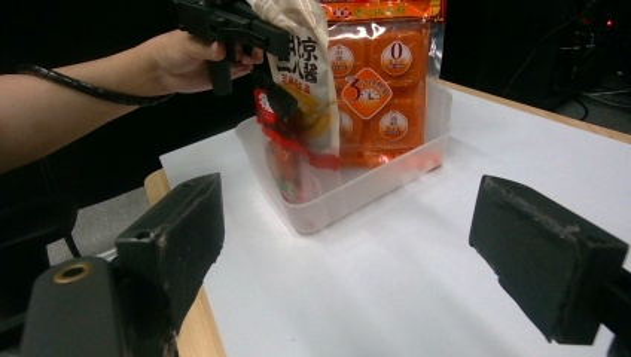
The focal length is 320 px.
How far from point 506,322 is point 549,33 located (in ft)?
4.778

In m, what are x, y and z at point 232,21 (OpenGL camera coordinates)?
(-0.074, 0.141, -0.291)

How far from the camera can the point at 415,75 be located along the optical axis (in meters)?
0.388

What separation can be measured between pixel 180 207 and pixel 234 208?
35.6cm

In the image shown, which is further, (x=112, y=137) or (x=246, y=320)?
(x=112, y=137)

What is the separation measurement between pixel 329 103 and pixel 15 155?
14.20 inches

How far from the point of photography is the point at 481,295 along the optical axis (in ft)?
0.874

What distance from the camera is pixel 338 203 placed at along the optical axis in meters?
0.346

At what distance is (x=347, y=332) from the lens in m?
0.261

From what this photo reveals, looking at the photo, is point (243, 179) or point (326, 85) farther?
point (243, 179)

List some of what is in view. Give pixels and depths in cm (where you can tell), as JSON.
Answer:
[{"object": "clear plastic bin", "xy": [350, 191]}, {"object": "spouted sauce pouch", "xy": [301, 82], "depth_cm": 28.7}]

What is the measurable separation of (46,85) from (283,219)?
0.971 ft

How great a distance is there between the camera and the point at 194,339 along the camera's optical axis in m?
0.282

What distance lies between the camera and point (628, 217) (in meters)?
0.303

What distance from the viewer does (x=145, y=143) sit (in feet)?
4.358

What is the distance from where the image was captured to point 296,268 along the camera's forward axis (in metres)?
0.322

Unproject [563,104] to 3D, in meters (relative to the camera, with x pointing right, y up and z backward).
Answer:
(1.255, 0.369, -1.620)

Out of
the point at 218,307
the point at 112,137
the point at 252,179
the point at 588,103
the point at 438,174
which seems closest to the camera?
the point at 218,307
